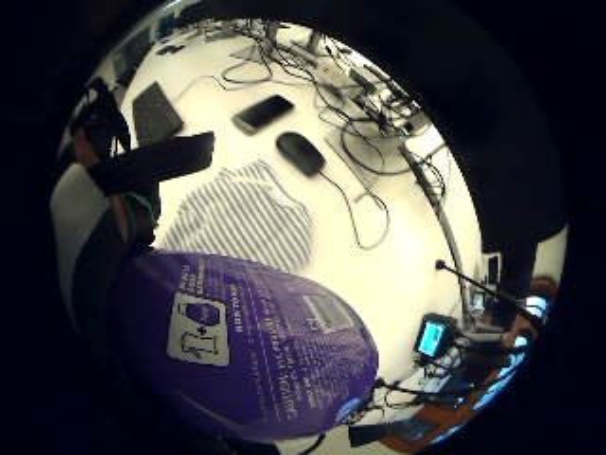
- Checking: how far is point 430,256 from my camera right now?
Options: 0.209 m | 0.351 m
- 0.351 m
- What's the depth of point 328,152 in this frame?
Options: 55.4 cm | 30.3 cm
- 30.3 cm
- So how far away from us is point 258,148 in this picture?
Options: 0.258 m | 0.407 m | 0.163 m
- 0.258 m
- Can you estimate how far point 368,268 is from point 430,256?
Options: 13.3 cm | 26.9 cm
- 26.9 cm
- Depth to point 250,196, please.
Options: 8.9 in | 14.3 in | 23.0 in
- 8.9 in
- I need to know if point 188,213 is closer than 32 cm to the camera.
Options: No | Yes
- Yes
